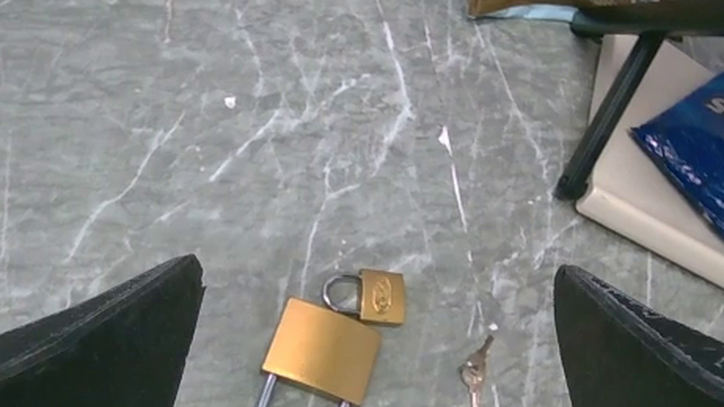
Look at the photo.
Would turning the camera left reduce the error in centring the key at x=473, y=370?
No.

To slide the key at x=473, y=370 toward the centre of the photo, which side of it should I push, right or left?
Right.

